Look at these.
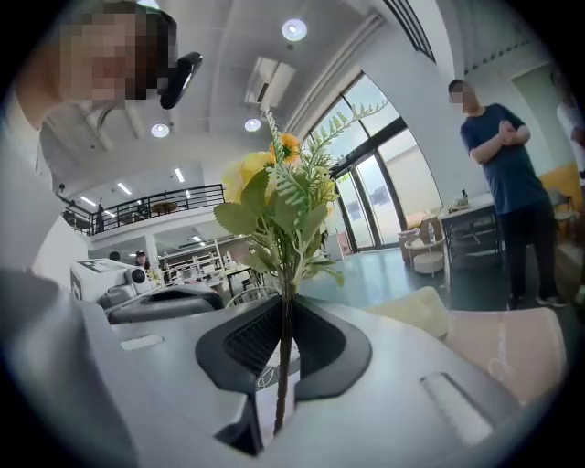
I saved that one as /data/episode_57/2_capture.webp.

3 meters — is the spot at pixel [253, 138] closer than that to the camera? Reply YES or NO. NO
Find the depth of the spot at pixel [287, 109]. 3.89 meters
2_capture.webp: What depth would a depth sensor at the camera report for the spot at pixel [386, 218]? 2.97 meters
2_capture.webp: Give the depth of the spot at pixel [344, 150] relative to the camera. 3.43 meters
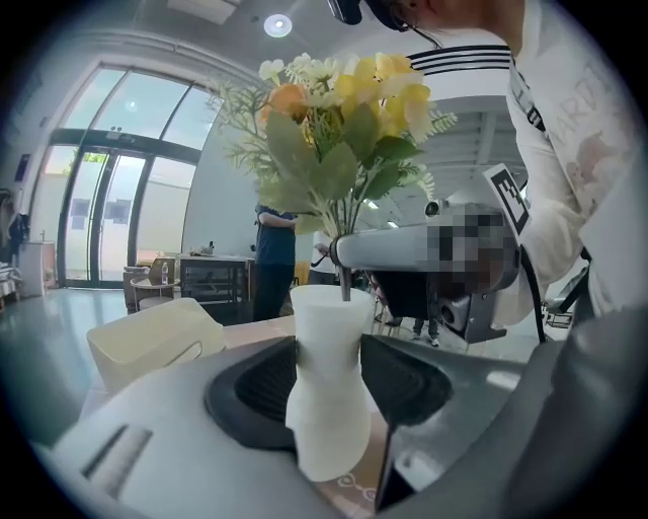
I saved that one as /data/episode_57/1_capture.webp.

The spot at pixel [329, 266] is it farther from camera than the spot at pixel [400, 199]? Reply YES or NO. NO
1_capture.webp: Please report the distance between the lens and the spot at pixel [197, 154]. 2.06 meters
